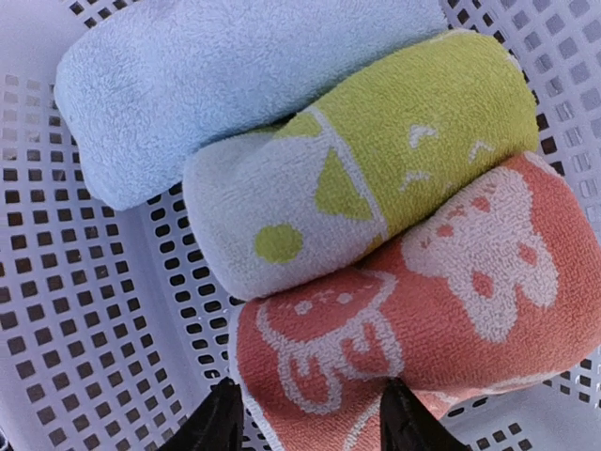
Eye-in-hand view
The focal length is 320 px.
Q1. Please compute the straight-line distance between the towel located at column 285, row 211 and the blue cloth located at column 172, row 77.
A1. 7.1 centimetres

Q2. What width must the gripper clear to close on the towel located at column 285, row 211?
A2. 5.4 centimetres

